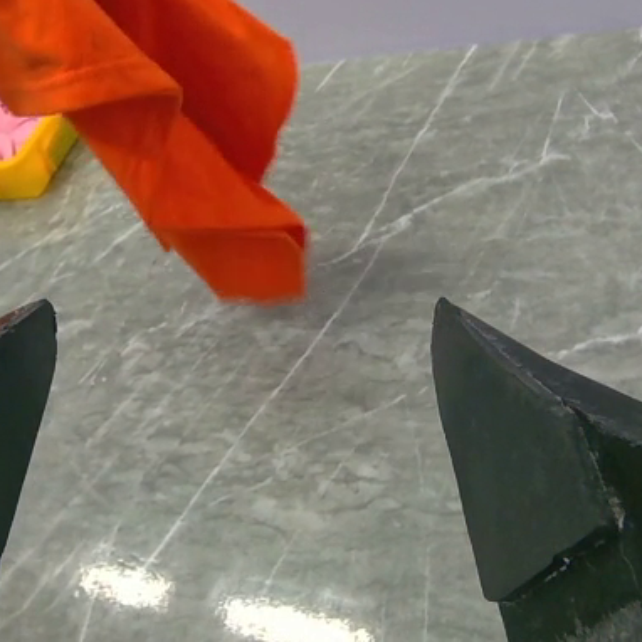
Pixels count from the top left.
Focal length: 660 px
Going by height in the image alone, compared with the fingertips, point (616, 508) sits lower.
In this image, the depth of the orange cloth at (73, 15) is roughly 302 mm.
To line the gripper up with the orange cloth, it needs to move 84 mm to the left.
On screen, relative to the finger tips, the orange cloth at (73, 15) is higher.
